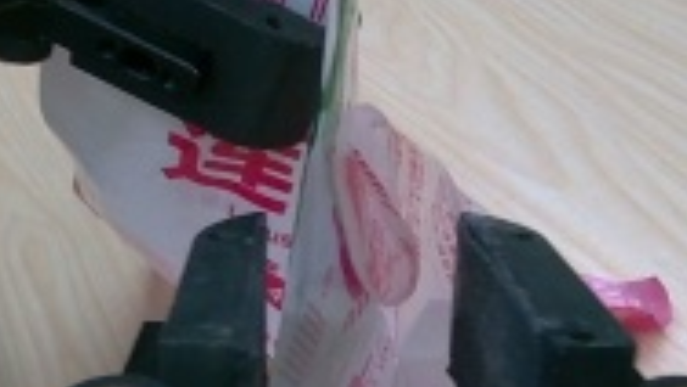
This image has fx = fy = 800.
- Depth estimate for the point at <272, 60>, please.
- 11.5 centimetres.
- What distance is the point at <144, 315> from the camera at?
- 25.4 centimetres.
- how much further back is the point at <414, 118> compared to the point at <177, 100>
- 18.3 centimetres.
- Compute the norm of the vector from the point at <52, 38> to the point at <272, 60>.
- 3.4 centimetres.
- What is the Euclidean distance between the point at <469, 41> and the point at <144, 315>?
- 17.4 centimetres.
